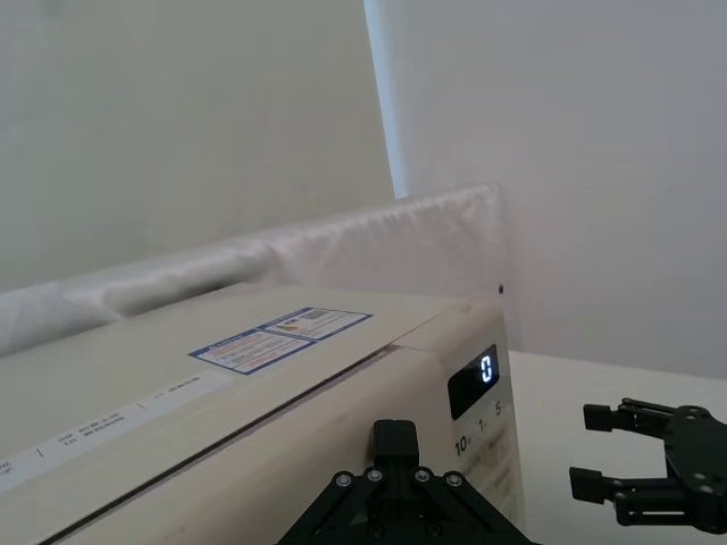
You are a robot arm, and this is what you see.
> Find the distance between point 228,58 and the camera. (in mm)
605
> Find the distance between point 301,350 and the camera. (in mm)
233
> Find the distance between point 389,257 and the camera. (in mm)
658
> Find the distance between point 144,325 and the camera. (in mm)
349
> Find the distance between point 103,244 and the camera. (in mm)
490
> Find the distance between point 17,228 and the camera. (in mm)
428
